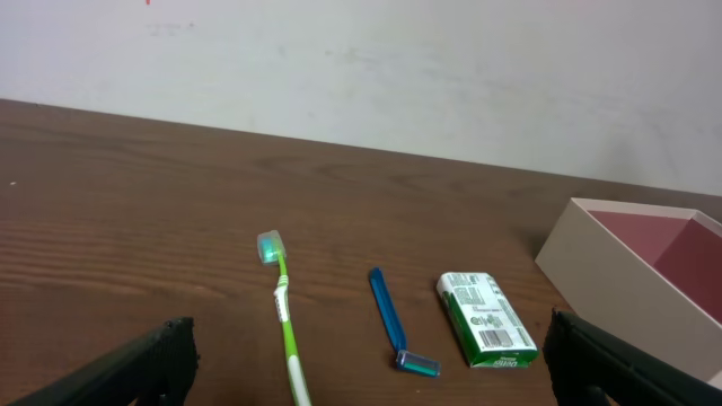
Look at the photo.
Estimate the camera's range to the small green box at pixel column 485, row 321. I need it in millimetres. Roughly is fine. Use a full sentence.

The z-distance from the camera to the small green box at pixel column 485, row 321 is 302 mm.

Quick one: depth of the green toothbrush at pixel column 285, row 321 (millimetres)? Roughly is fine. Use a full sentence.

The depth at the green toothbrush at pixel column 285, row 321 is 285 mm.

Work out how long the small green box at pixel column 485, row 321 is. I need it in millimetres. Roughly is fine. Use a full sentence.

The longest measurement of the small green box at pixel column 485, row 321 is around 87 mm.

How far is the blue razor at pixel column 388, row 321 from the green toothbrush at pixel column 285, row 321 (millimetres)? Roughly is fine. Use a full sentence.

As the crow flies, the blue razor at pixel column 388, row 321 to the green toothbrush at pixel column 285, row 321 is 85 mm.

